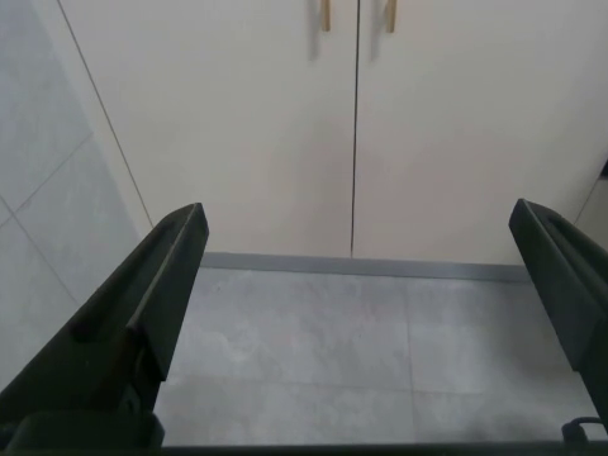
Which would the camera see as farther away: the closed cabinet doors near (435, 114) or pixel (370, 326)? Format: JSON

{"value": "pixel (370, 326)"}

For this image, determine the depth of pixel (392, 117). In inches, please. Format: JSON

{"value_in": 25.3}

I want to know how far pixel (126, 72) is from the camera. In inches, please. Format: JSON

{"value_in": 25.2}

